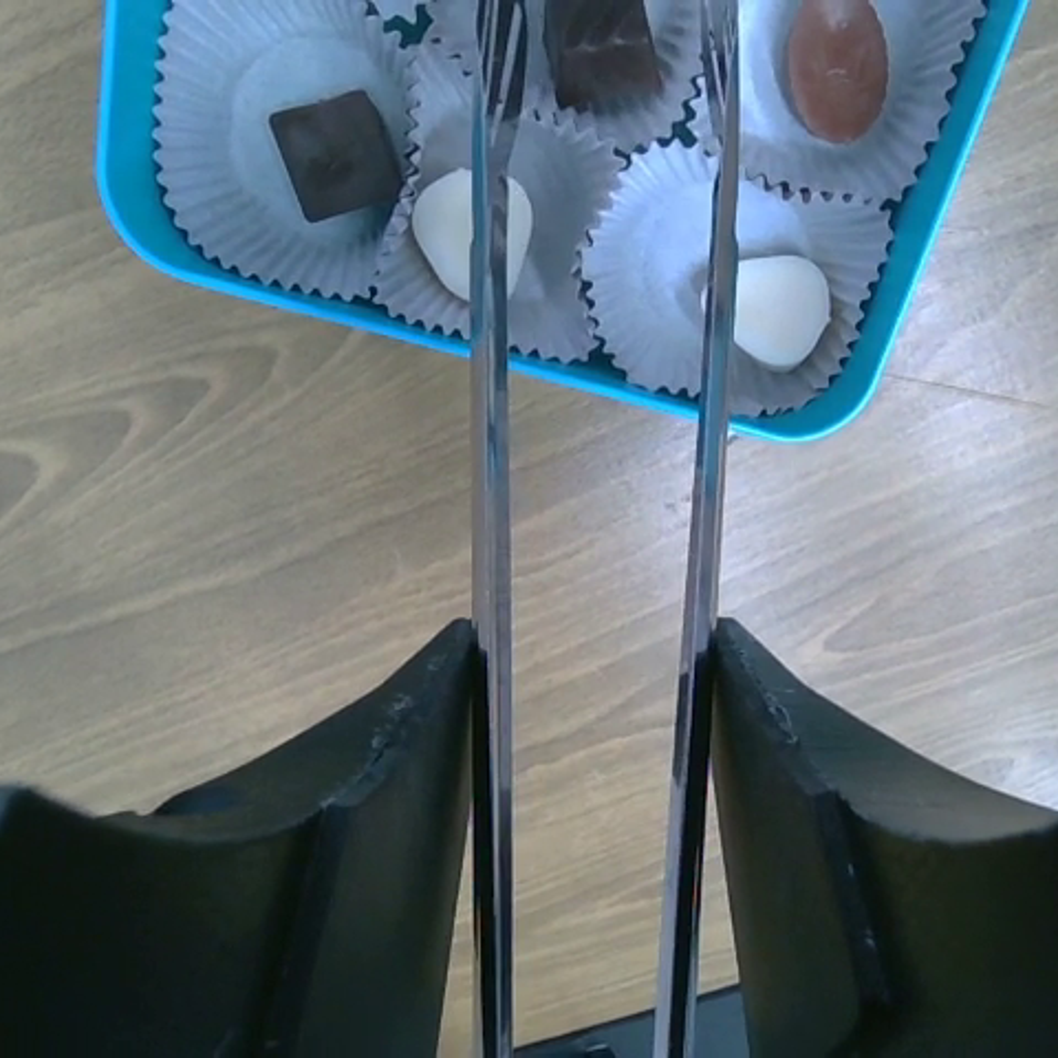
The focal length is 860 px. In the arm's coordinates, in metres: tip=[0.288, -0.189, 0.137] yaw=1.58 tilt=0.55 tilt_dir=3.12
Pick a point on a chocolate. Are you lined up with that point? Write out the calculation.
Chocolate: at (333, 142)
Going straight down, the gripper lands at: (588, 455)
Offset right in the image ≈ -0.064 m
Offset up in the image ≈ 0.091 m
Image right, in the arm's axes = (cos(yaw), sin(yaw)) = (cos(1.58), sin(1.58)) = (-0.009, 1.000)
Image up, in the arm's axes = (-sin(yaw), cos(yaw)) = (-1.000, -0.009)
Move = offset right × image right + offset up × image up = -0.064 × (-0.009, 1.000) + 0.091 × (-1.000, -0.009) = (-0.090, -0.065) m
Goal = tip + move = (0.288, -0.189) + (-0.090, -0.065) = (0.198, -0.254) m
Distance to move = √((-0.090)² + (-0.065)²) = 0.111 m
Lined up (within 0.02 m)? 0.111 ≥ 0.02, so no
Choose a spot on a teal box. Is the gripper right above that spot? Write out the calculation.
Teal box: at (133, 197)
Going straight down, the gripper lands at: (588, 455)
Offset right in the image ≈ -0.105 m
Offset up in the image ≈ 0.076 m
Image right, in the arm's axes = (cos(yaw), sin(yaw)) = (cos(1.58), sin(1.58)) = (-0.009, 1.000)
Image up, in the arm's axes = (-sin(yaw), cos(yaw)) = (-1.000, -0.009)
Move = offset right × image right + offset up × image up = -0.105 × (-0.009, 1.000) + 0.076 × (-1.000, -0.009) = (-0.075, -0.106) m
Goal = tip + move = (0.288, -0.189) + (-0.075, -0.106) = (0.213, -0.295) m
Distance to move = √((-0.075)² + (-0.106)²) = 0.130 m
Lined up (within 0.02 m)? 0.130 ≥ 0.02, so no
